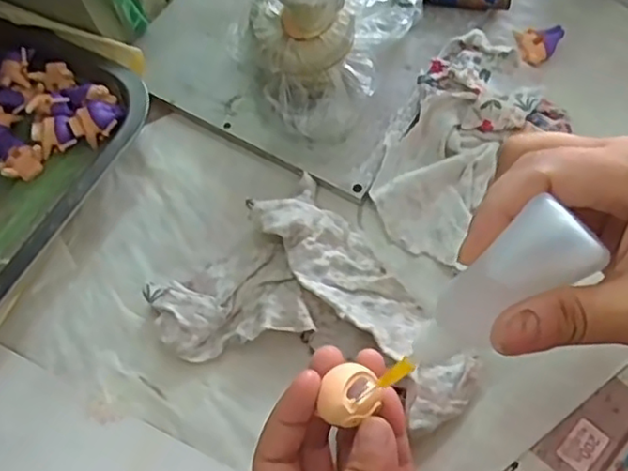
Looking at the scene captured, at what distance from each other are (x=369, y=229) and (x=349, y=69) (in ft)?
0.33

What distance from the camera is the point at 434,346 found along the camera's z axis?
0.812 feet

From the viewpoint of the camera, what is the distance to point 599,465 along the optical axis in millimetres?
305

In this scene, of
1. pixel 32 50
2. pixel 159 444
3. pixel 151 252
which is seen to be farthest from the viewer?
pixel 32 50

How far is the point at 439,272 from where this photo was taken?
354 mm

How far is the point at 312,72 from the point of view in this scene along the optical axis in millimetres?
383

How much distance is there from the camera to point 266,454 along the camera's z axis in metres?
0.28

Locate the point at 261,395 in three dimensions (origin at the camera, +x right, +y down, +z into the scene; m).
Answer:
(-0.028, 0.085, 0.337)

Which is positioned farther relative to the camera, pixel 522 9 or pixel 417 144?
pixel 522 9

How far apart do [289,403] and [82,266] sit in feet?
0.58

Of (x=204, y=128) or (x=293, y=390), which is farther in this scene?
(x=204, y=128)

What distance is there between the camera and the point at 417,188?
369 millimetres

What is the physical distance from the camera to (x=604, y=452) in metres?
0.31

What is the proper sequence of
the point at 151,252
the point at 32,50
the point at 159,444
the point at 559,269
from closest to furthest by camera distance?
the point at 559,269, the point at 159,444, the point at 151,252, the point at 32,50

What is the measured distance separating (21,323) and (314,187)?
18.7cm

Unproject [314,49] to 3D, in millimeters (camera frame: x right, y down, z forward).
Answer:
(1, -111, 376)

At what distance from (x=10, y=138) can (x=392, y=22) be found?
9.78 inches

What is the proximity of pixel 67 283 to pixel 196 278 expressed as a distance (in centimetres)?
8.0

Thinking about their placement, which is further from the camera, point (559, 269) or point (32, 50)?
point (32, 50)

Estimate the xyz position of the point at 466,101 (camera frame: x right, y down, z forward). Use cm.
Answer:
(9.2, -8.1, 38.0)

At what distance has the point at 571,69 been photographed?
0.40 meters

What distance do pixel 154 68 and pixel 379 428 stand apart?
0.951 feet

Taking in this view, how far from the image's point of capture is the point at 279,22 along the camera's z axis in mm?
376
